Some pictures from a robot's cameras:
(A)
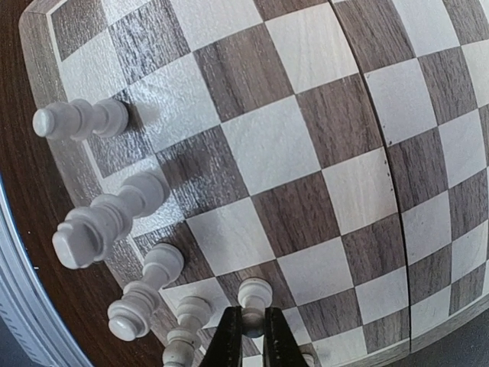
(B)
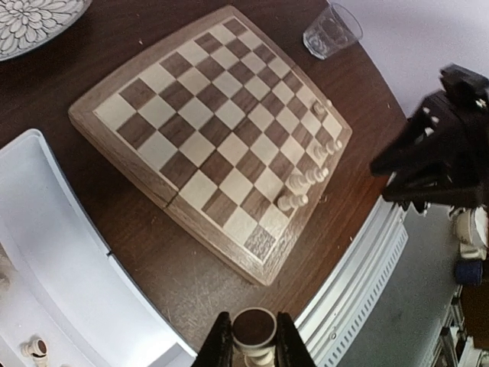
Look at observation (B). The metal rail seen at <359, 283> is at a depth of 37.6 centimeters.
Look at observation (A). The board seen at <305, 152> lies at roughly 9.7 centimeters from the camera.
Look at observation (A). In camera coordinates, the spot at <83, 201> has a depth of 10.8 centimeters.
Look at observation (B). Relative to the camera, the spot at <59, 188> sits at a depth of 20.3 centimeters.
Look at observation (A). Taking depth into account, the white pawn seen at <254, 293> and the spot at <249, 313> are 2.3 centimeters apart.
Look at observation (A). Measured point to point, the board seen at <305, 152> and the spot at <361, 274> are 6.4 centimeters apart.
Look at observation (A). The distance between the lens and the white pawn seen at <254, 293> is 10.7 centimeters.
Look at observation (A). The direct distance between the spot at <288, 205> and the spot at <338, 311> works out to 6.5 centimeters.
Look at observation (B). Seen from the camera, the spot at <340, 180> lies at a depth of 39.7 centimeters.
